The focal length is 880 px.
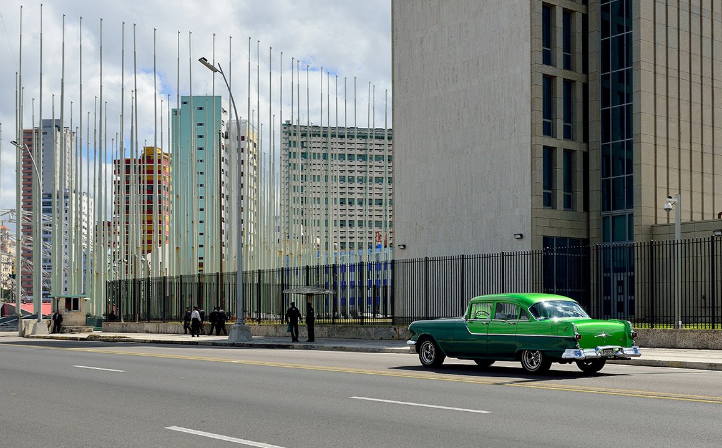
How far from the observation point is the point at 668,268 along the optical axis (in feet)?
122

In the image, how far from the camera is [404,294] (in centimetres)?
3547

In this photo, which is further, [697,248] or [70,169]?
[70,169]

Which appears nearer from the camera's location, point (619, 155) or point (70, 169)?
point (619, 155)

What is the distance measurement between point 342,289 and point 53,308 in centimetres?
2762

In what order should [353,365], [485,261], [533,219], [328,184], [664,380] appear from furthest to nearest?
[328,184] → [533,219] → [485,261] → [353,365] → [664,380]

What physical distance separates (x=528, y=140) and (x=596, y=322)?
26050 mm

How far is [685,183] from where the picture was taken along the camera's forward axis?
43.6 meters

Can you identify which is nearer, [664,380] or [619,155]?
[664,380]

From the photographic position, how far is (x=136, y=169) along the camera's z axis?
224 feet

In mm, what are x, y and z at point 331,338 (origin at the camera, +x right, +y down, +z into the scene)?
(-1235, 4722, 36307)

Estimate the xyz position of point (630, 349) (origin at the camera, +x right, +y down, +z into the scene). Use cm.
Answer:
(540, 252, 1764)

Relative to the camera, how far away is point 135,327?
52.5 m

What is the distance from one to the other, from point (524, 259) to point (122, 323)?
1141 inches

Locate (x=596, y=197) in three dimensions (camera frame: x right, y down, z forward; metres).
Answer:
(11.79, -1.33, 44.13)

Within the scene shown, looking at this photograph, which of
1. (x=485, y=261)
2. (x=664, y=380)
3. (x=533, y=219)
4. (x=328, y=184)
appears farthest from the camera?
(x=328, y=184)

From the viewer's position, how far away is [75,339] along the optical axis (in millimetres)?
44426

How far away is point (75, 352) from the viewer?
93.9 feet

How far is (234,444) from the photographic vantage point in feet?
30.6

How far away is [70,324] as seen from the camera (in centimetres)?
5764

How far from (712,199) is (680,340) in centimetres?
2088

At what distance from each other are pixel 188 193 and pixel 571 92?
124 feet

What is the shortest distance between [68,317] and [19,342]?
55.9 feet
